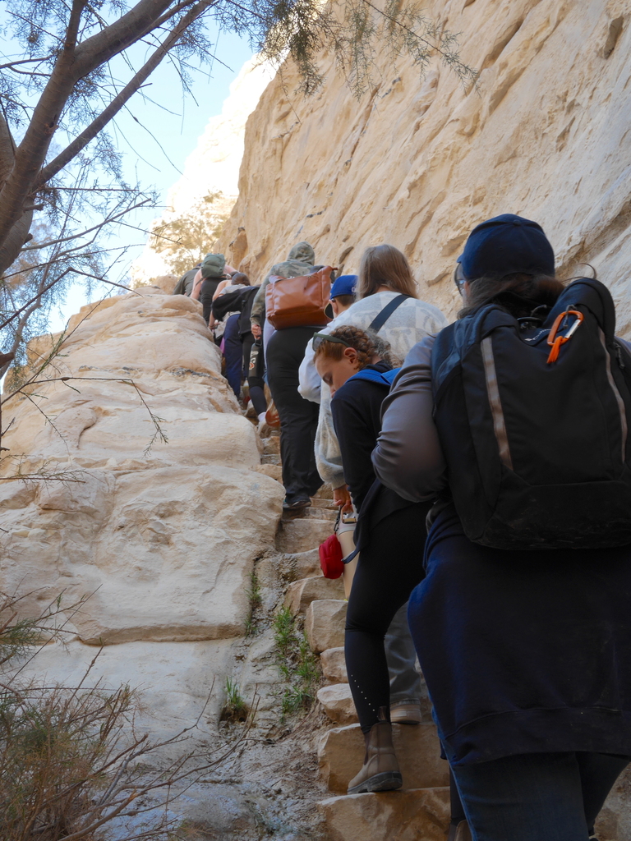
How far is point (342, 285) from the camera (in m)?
4.65
